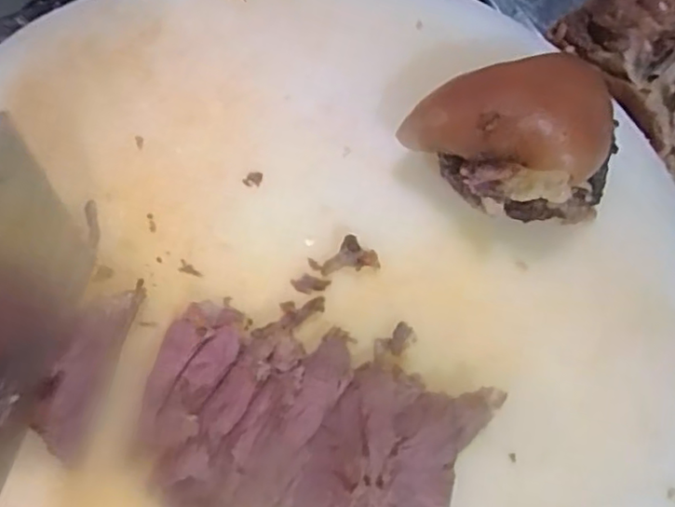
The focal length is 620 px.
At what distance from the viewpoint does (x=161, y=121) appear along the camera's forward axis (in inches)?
11.62

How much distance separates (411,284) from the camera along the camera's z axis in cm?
27.2

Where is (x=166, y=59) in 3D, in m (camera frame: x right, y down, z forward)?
(-0.085, -0.096, 0.309)

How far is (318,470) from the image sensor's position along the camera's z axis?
0.232 metres

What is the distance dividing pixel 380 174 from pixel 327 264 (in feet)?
0.173

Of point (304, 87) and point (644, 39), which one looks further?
point (644, 39)

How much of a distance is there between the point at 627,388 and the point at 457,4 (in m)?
0.211

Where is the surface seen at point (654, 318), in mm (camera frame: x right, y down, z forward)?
(142, 29, 273)

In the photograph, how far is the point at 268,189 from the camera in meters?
0.286

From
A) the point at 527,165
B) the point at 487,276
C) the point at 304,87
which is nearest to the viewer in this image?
the point at 527,165

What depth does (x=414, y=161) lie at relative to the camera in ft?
0.956

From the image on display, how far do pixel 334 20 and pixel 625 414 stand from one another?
23.1cm

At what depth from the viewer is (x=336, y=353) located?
0.816 feet

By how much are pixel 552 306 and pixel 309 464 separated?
0.414 feet

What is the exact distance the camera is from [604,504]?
244mm

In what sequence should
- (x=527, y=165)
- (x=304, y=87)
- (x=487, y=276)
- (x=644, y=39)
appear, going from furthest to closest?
(x=644, y=39) → (x=304, y=87) → (x=487, y=276) → (x=527, y=165)

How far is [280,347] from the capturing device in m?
0.240

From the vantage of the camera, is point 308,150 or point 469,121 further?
point 308,150

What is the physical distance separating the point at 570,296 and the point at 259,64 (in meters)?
0.186

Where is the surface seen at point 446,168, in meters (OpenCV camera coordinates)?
(0.048, -0.038, 0.274)

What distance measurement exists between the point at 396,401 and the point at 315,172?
0.366ft

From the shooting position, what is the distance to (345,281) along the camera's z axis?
27.1 centimetres

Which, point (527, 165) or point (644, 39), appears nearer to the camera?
point (527, 165)
